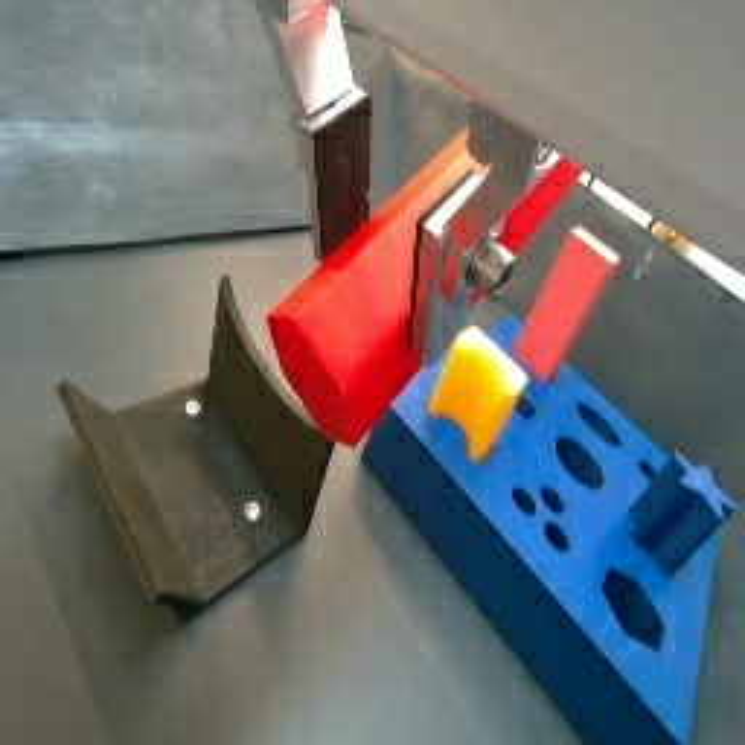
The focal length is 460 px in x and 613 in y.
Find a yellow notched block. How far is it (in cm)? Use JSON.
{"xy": [472, 388], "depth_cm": 32.2}
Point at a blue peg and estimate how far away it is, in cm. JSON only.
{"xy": [685, 504], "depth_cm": 30.4}
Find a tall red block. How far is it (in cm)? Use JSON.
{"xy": [563, 295], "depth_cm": 39.8}
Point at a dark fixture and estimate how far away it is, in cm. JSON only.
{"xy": [181, 469], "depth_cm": 28.7}
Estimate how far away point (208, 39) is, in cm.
48.3
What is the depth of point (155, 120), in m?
0.44
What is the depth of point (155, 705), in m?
0.21
